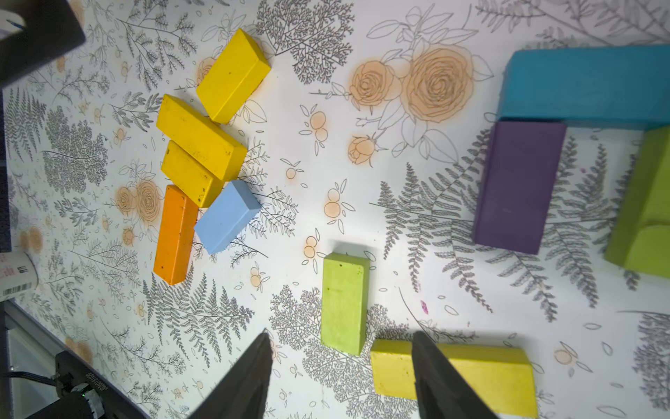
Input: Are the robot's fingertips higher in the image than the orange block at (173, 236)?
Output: No
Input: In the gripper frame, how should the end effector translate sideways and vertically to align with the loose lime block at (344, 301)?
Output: Right by 0.3 cm / down by 3.5 cm
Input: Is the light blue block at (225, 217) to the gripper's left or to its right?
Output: Left
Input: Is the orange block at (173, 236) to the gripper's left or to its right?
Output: Left
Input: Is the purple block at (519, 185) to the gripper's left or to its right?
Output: Right
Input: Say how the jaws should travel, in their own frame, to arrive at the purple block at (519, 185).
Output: Right by 9.0 cm / up by 4.6 cm / forward by 4.9 cm
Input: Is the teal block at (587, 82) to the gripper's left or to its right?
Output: Right
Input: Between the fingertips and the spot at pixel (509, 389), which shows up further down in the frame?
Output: The spot at pixel (509, 389)
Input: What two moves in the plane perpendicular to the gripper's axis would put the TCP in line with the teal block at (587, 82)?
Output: Right by 11.1 cm / up by 8.9 cm
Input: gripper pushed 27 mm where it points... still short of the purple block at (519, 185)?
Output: Yes
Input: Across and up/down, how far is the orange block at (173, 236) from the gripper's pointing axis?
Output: Left by 15.6 cm / down by 3.0 cm
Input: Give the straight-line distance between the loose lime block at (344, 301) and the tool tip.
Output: Around 6.5 cm
